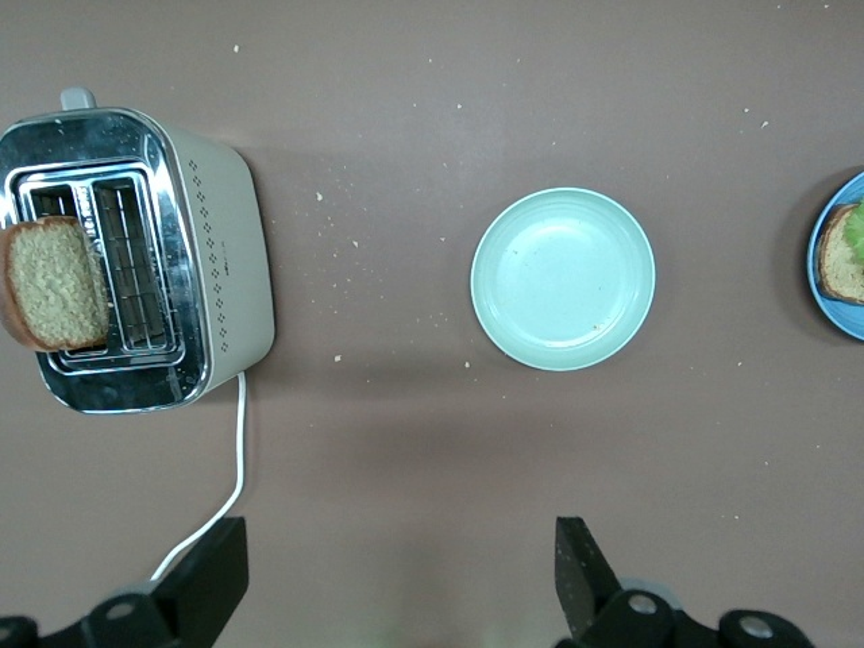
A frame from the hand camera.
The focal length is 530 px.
To centre the toaster in a zoomed-in view, which direction should the view window pan, left or right?
a: right
b: left
b
If the robot's leftward approach in the camera view was meant to end in line with the toaster, which error did it make, overshot or stopped short?
a: overshot
b: stopped short
b
